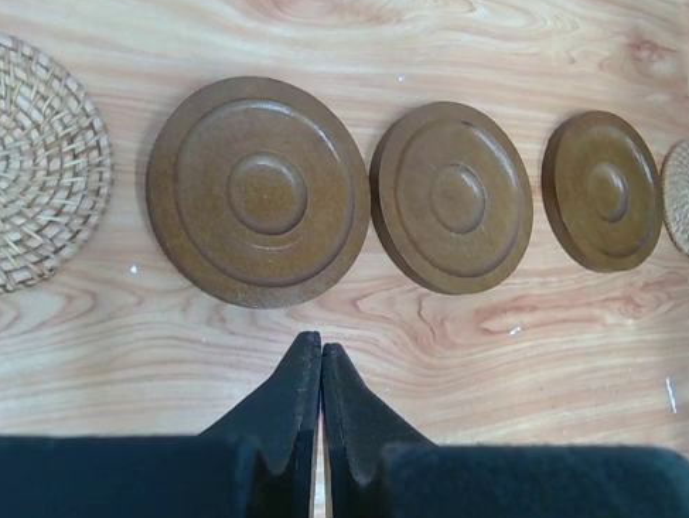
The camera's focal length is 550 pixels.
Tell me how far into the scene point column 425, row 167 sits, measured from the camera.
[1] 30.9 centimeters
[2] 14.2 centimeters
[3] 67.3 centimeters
1
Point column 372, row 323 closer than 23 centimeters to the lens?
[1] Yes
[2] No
2
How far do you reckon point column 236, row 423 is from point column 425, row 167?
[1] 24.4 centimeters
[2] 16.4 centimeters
1
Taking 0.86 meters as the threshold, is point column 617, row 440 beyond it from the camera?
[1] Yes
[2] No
2
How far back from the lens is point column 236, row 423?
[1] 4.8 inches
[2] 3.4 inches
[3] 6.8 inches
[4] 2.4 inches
2
